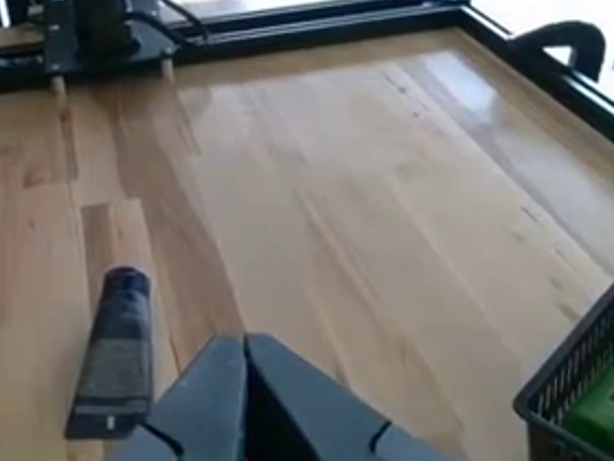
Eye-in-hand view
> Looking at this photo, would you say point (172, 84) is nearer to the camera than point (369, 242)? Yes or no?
no
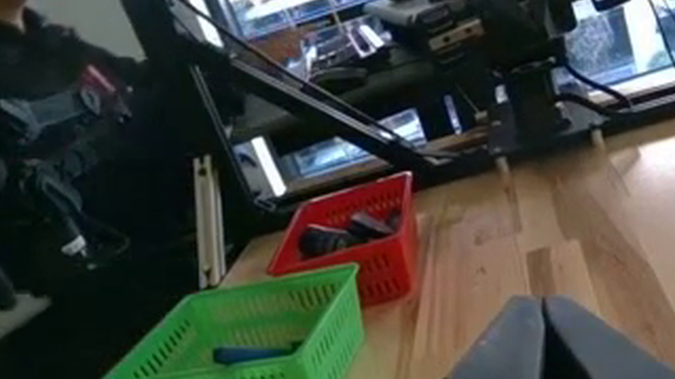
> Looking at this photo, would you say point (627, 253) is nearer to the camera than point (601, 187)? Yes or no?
yes
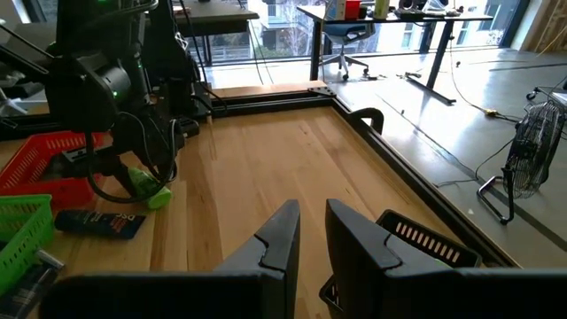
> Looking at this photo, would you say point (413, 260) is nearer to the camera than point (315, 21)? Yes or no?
yes
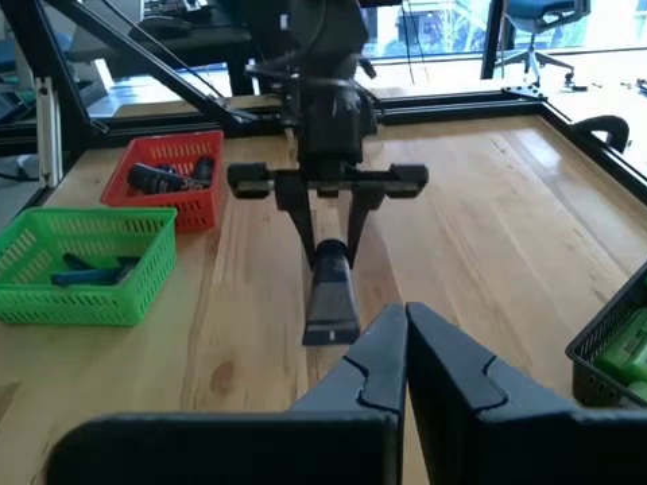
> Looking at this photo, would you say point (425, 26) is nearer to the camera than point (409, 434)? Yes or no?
no
